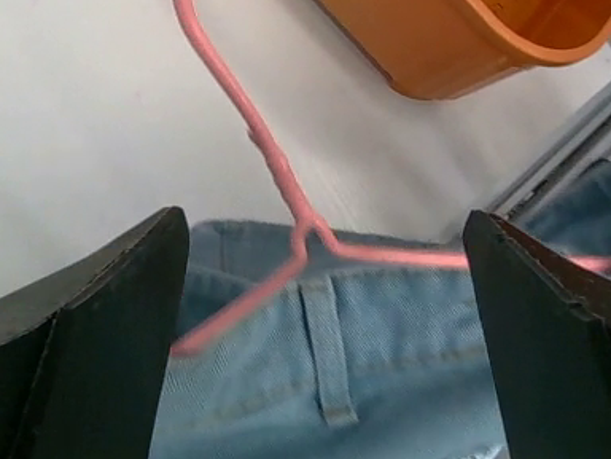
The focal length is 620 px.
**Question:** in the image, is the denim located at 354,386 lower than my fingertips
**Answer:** yes

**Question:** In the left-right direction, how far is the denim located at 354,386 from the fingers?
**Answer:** 7 millimeters right

